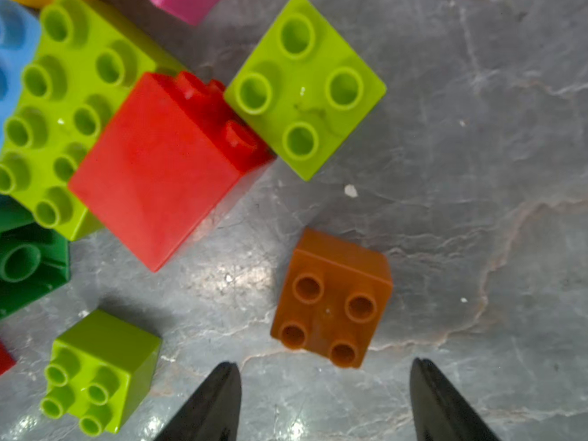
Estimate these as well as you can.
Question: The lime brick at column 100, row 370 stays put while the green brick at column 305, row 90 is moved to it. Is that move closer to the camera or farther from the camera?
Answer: farther

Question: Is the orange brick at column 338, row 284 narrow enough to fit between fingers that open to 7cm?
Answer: yes

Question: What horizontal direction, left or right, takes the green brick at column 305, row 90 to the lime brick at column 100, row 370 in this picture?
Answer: left

